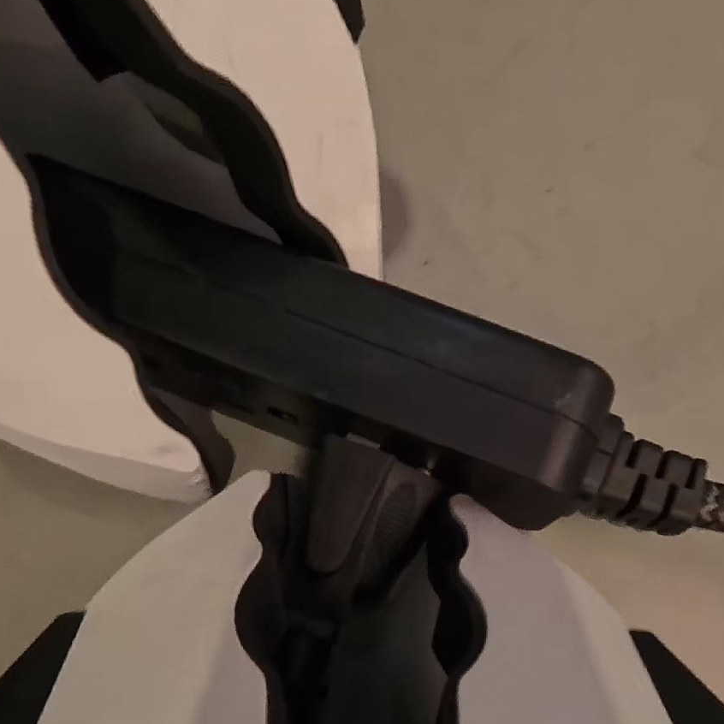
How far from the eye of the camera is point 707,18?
0.647 ft

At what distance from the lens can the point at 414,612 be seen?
13.6cm

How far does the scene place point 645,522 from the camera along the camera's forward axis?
0.123 m

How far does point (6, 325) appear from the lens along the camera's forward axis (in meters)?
0.102

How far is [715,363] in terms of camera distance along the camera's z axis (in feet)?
0.524

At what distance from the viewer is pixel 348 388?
11.9 centimetres

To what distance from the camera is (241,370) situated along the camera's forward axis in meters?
0.122

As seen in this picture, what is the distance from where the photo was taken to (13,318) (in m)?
0.102
